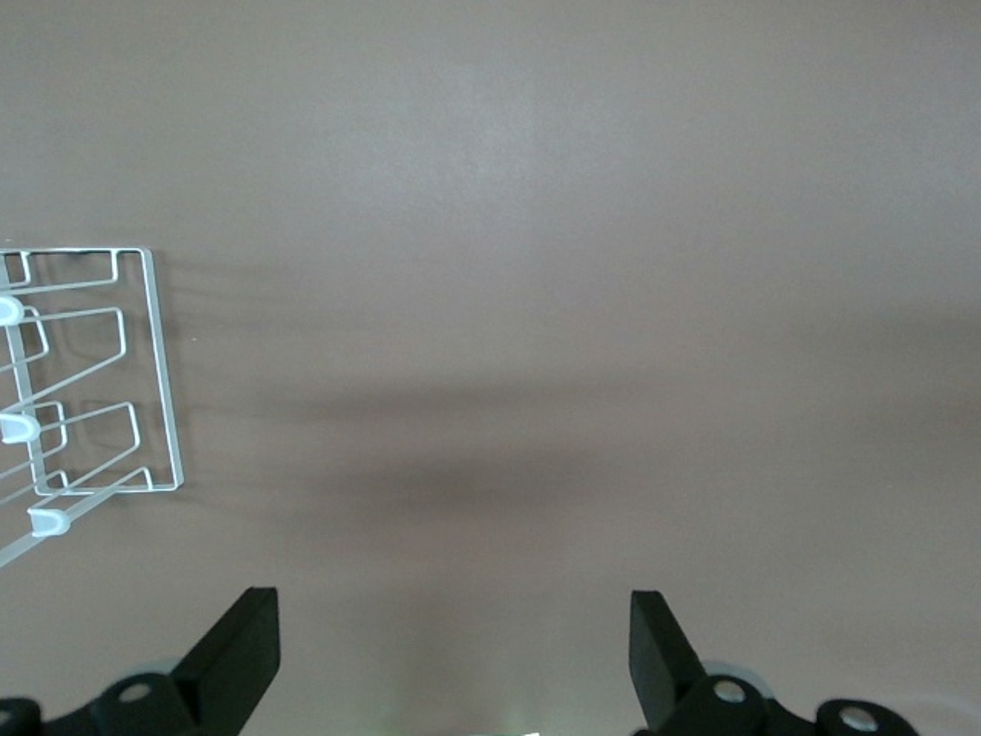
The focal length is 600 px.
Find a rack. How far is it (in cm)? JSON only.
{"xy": [91, 377], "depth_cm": 54.3}
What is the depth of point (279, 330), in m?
0.542
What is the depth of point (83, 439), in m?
0.555
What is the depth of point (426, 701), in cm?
63.0
